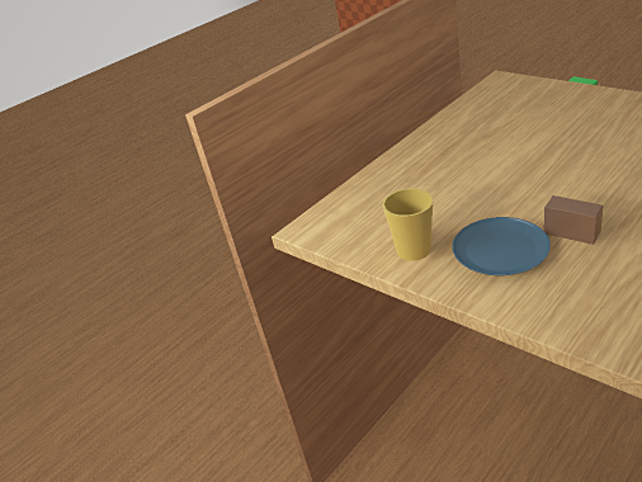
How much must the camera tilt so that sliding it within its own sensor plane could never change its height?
55°.

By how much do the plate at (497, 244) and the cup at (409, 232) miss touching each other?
0.036 metres.

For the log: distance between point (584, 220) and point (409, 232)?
0.284 metres.

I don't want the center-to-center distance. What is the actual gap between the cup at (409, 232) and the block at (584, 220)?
0.186 metres.

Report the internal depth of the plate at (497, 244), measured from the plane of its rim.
0.010 metres.

